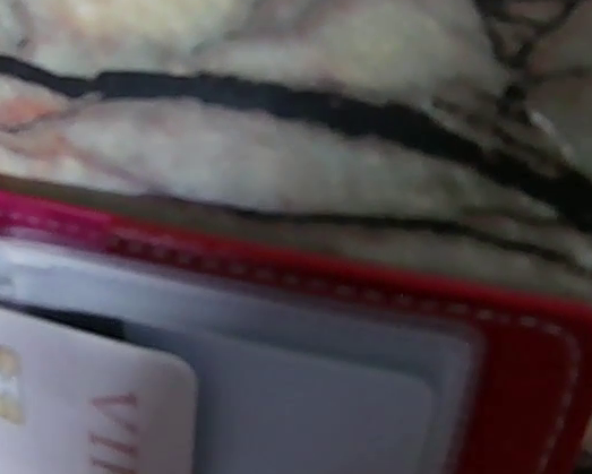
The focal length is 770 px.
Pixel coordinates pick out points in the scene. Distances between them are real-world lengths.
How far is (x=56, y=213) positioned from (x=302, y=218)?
30mm

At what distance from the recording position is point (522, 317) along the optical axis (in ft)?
0.25

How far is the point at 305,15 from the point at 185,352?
0.04m

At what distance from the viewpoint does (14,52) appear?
0.278 feet

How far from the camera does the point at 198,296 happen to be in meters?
0.08

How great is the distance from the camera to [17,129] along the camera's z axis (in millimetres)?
88

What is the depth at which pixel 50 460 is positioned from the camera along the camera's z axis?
9.6cm

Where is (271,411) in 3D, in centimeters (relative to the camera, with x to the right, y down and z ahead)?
(-0.2, 2.0, 8.6)

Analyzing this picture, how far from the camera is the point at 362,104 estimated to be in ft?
0.25

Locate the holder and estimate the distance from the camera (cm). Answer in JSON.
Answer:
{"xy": [516, 416], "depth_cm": 7.9}

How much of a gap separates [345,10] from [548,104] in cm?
2.2

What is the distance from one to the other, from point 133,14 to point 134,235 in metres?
0.03

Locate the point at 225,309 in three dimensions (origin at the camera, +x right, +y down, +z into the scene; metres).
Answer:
(-0.008, 0.008, 0.082)

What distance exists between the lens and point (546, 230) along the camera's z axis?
7.5 cm

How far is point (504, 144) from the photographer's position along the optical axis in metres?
0.07
